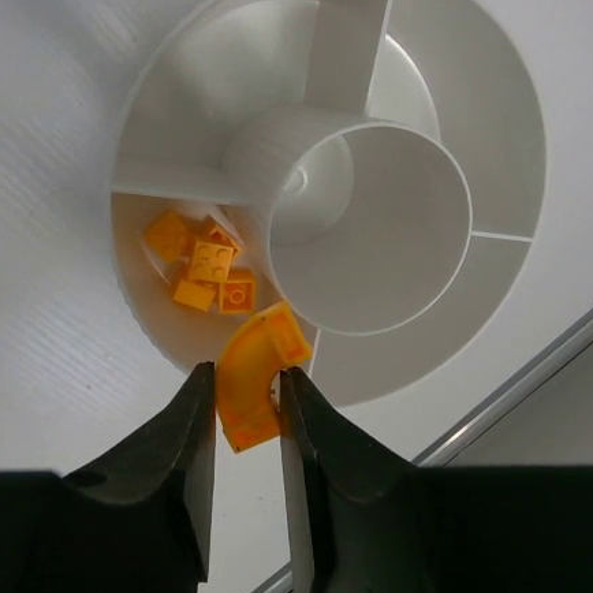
- Find the left/right offset of the curved yellow-orange brick at pixel column 256, row 376 relative to the tips of the gripper. Answer in a sentence.
- The TCP must translate sideways to align with the curved yellow-orange brick at pixel column 256, row 376, by 0.2 cm right.
